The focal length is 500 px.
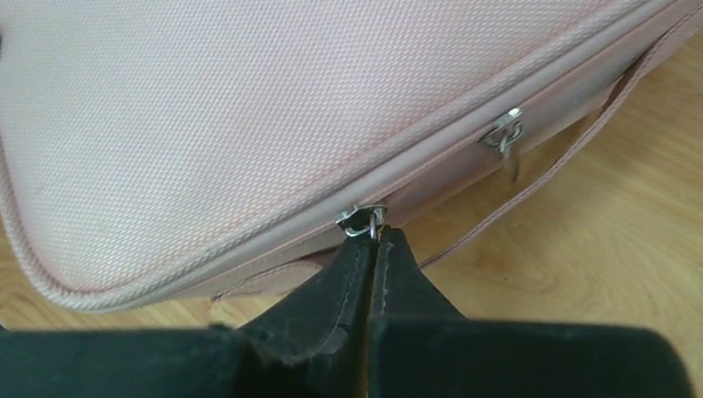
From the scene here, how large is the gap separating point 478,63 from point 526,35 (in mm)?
13

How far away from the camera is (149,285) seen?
0.14 metres

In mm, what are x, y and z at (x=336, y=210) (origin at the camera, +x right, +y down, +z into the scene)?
(-4, 3, 130)

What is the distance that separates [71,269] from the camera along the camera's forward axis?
147mm

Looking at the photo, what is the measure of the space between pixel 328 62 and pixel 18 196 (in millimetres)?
105

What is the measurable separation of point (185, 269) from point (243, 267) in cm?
1.5

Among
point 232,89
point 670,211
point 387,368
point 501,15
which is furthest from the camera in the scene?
point 670,211

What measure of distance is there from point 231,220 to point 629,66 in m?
0.13

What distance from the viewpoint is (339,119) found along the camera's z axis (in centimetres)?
12.9

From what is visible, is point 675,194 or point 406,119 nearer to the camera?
point 406,119

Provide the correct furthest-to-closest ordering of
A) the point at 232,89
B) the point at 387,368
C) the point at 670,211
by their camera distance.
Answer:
the point at 670,211 > the point at 232,89 > the point at 387,368

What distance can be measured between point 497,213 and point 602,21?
105 millimetres

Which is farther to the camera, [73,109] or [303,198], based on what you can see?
[73,109]

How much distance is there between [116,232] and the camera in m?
0.14

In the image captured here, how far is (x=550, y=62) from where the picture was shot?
0.386 feet

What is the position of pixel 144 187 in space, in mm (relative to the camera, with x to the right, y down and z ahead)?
(-57, -3, 144)

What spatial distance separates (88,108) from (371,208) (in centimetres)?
9.3

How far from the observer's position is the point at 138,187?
5.71 inches

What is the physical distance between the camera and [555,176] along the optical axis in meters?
0.20

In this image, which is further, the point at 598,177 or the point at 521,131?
the point at 598,177

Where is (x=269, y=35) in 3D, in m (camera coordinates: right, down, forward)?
(-0.022, -0.045, 0.140)

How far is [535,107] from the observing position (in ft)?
0.43

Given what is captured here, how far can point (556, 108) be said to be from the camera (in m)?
0.14
